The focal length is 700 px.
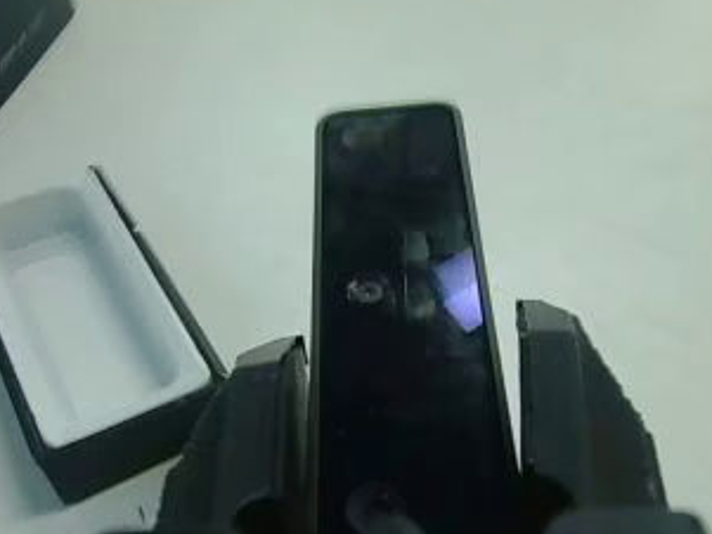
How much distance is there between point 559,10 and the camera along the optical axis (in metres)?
0.373

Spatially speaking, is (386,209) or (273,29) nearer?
(386,209)

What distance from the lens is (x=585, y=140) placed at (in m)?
0.291

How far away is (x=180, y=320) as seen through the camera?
0.652 ft

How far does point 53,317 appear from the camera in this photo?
21.9cm

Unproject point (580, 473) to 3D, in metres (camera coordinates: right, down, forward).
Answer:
(0.025, 0.023, 0.075)

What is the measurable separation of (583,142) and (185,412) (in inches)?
7.68

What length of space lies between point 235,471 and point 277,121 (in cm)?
23.7

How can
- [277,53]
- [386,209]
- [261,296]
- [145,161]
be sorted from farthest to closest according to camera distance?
[277,53]
[145,161]
[261,296]
[386,209]

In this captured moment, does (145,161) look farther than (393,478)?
Yes

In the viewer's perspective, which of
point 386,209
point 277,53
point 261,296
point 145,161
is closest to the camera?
point 386,209

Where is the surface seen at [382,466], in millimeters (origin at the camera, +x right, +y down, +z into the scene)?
(3, 27, 92)

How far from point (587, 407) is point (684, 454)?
0.392ft

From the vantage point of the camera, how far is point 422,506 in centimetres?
8.7

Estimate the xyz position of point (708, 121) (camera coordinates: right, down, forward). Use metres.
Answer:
(0.150, -0.062, 0.298)

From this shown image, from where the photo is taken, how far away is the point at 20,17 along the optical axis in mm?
319

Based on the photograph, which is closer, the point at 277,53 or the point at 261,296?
the point at 261,296

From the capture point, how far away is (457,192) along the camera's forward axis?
0.122 m

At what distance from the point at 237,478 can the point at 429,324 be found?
0.039 metres

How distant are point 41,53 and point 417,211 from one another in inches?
10.65

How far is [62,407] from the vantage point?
0.180 metres

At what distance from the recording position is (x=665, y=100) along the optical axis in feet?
1.019

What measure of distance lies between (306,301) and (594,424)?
0.508 feet
